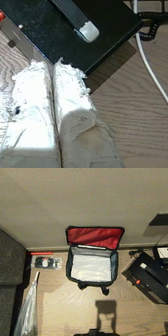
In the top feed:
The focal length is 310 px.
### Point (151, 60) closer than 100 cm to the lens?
Yes.

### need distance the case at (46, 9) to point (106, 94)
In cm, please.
23.3 cm.

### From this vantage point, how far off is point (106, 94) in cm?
67.0 cm.

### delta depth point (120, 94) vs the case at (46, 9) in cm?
14.7 cm.

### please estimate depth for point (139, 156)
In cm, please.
66.2 cm.

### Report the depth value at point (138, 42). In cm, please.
69.9 cm.

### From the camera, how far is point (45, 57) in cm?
51.2 cm.

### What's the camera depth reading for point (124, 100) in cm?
67.7 cm.

